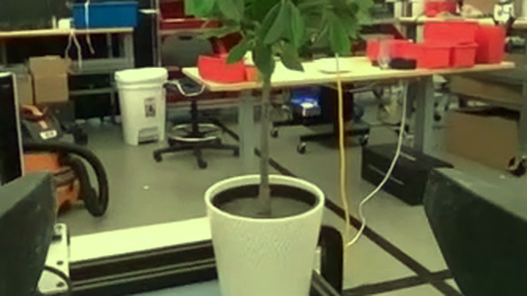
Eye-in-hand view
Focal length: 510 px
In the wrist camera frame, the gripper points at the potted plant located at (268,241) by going down.
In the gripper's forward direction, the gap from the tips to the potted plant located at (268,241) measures 32 centimetres.
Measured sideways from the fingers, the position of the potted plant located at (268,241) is 6 centimetres to the right.
